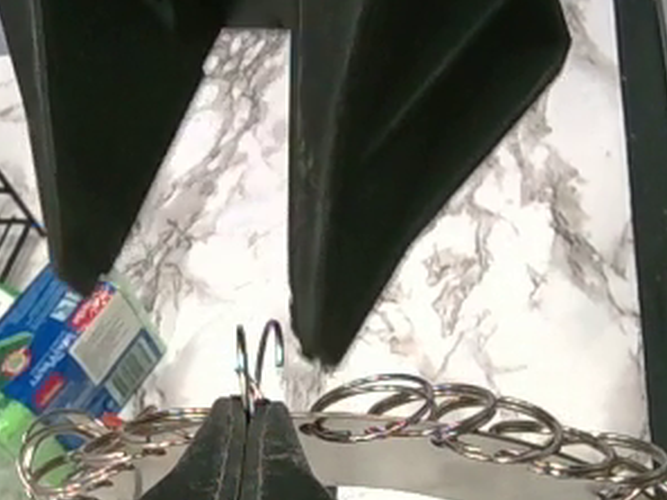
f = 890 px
- the camera and the surface at (188, 156) less than 10 inches apart? Reply YES or NO.
- NO
- From where this photo was taken, how far away is the surface at (294, 181)? Round it. Say it as you would aloud.
- six inches
- How far from the camera would you say the surface at (526, 480) is? Round it. Say it as you would aloud.
- six inches
- Find the depth of the surface at (413, 217). Round it. Say it as you would aloud.
- seven inches
- The surface at (188, 156) is how far from the surface at (350, 426)? Round it. Say it as you would aloud.
- twenty-three inches
- Tell me the distance from the viewpoint to the surface at (363, 217). Round it. Say it as you would aloud.
- six inches
- What's the z-distance of the surface at (440, 408) from the camera? Round it. Say it as you would aloud.
- six inches
